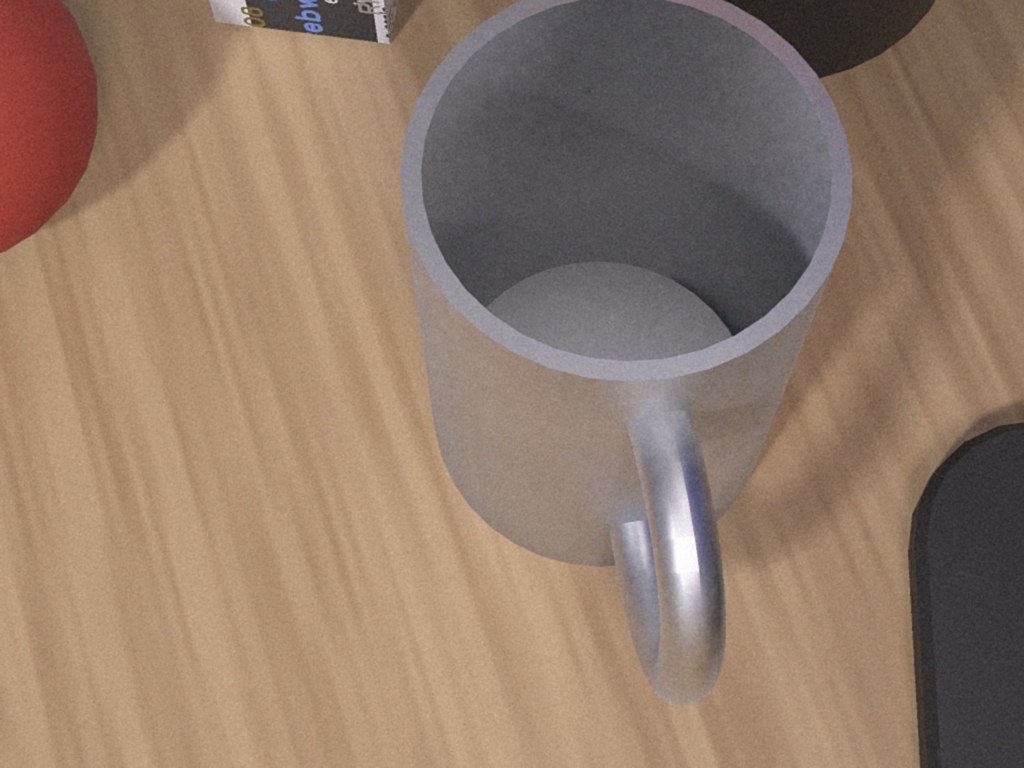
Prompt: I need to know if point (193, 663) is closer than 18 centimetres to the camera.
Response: no

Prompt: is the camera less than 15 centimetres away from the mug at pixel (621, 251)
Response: no

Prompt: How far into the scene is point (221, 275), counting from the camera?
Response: ~35.4 centimetres

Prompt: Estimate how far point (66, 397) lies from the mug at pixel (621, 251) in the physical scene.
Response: ~11.5 centimetres

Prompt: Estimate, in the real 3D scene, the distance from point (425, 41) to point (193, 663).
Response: ~14.2 centimetres

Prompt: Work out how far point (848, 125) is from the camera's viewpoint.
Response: ~36.5 centimetres

